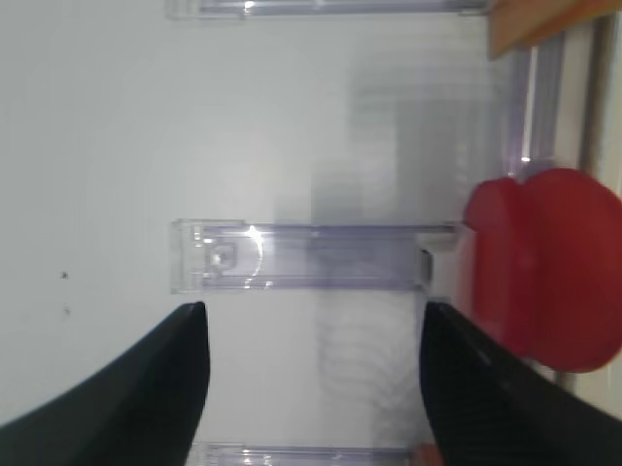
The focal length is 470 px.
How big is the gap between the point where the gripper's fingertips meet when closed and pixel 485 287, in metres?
0.092

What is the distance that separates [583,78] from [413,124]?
0.081 metres

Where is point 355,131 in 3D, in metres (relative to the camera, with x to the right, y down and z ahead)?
(0.022, -0.041, 0.242)

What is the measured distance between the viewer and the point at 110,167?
0.826ft

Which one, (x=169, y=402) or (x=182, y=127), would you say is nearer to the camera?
(x=169, y=402)

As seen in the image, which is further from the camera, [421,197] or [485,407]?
[421,197]

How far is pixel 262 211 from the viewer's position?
0.820ft

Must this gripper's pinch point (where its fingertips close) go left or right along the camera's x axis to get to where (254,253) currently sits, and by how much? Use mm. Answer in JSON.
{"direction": "left", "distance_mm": 32}

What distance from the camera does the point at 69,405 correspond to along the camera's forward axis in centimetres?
7.4

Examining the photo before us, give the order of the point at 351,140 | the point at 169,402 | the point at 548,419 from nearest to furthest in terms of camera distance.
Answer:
the point at 548,419, the point at 169,402, the point at 351,140

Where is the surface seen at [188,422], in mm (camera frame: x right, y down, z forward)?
(-27, 45, 103)

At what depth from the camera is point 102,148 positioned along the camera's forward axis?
25.1cm

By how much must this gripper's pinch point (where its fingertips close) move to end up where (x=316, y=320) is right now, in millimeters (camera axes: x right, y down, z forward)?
(1, 31, 135)

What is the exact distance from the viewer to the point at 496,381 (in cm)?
8.0

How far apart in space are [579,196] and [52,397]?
285 millimetres

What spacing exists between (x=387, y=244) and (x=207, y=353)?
0.481ft

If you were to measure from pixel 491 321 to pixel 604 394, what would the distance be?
4.98 inches

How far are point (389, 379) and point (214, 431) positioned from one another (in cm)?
10.2

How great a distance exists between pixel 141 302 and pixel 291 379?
92 millimetres

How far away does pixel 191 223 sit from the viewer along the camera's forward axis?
253mm

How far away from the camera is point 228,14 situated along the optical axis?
23.8cm

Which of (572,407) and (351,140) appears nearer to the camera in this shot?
(572,407)

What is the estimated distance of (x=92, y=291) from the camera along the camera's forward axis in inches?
10.29

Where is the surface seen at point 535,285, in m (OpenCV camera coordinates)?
(0.077, 0.026, 0.166)

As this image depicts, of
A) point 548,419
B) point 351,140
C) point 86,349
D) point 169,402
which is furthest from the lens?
point 86,349

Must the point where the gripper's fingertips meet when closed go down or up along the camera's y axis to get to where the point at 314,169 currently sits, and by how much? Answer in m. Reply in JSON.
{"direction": "up", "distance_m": 0.050}

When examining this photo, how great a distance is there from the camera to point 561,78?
0.748ft
